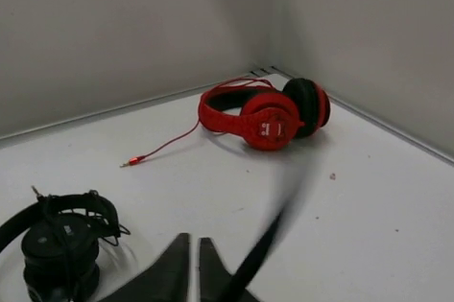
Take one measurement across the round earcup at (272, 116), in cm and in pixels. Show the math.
Physical span: about 8.3 cm
Edge pixels: (247, 142), (290, 99)
Span in the image = sqrt((290 - 247)^2 + (142 - 99)^2) = 61 px
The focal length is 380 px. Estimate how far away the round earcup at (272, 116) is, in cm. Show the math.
Distance from the camera = focal length * physical span / span in the image = 380 * 8.3 / 61 = 51.7 cm
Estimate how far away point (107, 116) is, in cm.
67.2
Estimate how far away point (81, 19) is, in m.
0.618
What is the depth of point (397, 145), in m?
0.589
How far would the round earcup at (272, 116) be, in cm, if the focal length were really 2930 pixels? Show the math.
Distance from the camera = focal length * physical span / span in the image = 2930 * 8.3 / 61 = 398.7 cm
